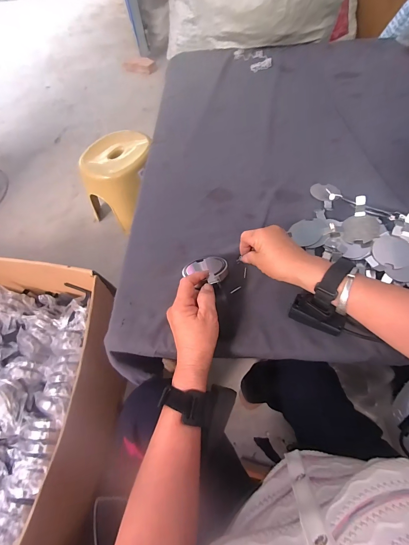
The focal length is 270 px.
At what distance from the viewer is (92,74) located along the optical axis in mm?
1967

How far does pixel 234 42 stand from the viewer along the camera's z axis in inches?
33.64

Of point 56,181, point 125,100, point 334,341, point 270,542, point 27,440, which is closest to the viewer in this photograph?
point 270,542

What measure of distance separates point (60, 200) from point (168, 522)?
1.36 metres

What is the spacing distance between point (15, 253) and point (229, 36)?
1.09 m

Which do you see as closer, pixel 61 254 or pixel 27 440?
pixel 27 440

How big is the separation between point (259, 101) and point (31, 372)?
86.2 cm

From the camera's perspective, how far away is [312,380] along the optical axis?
0.48 m

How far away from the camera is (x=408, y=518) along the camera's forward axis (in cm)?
18.9

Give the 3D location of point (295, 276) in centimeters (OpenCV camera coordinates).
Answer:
(12.1, 0.5, 35.9)

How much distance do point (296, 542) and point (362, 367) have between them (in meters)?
0.61

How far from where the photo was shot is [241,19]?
795 mm

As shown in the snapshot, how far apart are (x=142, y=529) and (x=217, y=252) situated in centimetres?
36.1

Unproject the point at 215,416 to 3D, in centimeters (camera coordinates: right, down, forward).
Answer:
(1.5, 18.5, 34.5)

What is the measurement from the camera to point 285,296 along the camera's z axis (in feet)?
1.36

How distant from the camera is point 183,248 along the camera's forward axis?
1.597 ft

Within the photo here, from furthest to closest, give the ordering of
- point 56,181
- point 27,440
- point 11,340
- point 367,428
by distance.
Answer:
point 56,181, point 11,340, point 27,440, point 367,428

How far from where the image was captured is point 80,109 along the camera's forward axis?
5.713 ft

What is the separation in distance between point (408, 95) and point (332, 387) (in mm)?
756

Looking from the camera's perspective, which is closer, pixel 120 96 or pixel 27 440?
pixel 27 440

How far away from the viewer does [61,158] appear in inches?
57.00

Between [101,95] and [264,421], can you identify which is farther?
[101,95]

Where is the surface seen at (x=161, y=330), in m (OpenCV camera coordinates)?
(-0.065, 0.088, 0.406)
